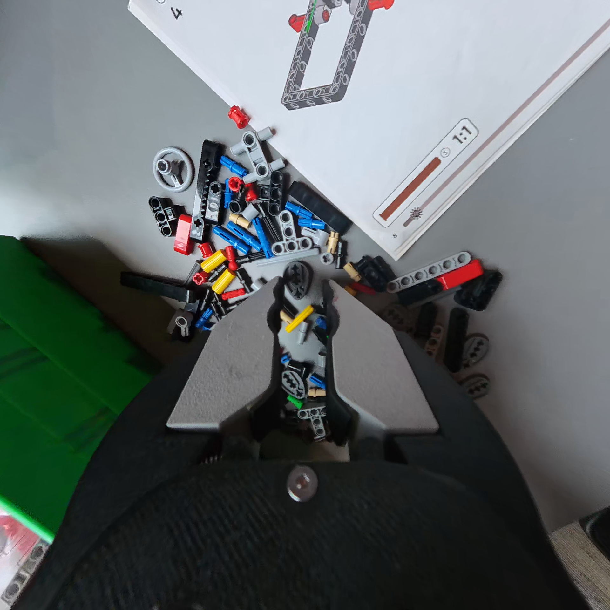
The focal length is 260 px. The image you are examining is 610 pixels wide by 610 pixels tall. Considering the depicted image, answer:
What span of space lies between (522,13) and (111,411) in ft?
0.898

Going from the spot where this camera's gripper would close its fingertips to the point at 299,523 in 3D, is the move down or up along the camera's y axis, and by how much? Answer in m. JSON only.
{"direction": "down", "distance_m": 0.053}

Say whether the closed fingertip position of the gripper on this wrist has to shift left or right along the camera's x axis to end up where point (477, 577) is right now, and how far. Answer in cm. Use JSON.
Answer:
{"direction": "right", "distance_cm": 2.7}

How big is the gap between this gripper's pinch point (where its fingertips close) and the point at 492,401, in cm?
14.7

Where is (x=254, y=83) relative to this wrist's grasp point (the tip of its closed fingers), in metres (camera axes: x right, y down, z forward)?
(-0.026, -0.100, -0.019)

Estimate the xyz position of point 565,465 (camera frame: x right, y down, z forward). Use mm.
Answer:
(177, 109, 174)

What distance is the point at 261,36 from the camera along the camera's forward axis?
127 mm

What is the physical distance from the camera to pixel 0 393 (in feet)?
0.350

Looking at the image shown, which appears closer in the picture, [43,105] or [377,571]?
[377,571]

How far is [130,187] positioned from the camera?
15.5cm

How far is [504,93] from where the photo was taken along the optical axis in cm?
12.2

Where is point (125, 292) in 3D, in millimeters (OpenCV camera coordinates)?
(-123, -8, 175)

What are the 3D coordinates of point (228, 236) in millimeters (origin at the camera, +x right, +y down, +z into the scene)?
(-45, -41, 152)

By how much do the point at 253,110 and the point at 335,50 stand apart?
4.9cm

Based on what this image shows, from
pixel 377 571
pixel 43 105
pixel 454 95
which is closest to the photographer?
pixel 377 571

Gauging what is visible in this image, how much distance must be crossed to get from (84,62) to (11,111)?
56 millimetres

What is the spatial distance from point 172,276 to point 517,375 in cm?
22.9

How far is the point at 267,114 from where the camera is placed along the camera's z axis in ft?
0.448

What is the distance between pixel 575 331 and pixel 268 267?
7.30 inches

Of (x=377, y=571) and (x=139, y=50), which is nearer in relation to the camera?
(x=377, y=571)

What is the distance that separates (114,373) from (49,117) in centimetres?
15.4

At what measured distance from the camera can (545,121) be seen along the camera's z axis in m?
0.125

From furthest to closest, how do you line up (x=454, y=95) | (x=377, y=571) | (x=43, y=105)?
1. (x=43, y=105)
2. (x=454, y=95)
3. (x=377, y=571)

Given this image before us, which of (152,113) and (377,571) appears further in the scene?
(152,113)

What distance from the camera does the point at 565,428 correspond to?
0.167 m

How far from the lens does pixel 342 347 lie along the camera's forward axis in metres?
0.088

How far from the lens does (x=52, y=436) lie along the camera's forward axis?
110mm
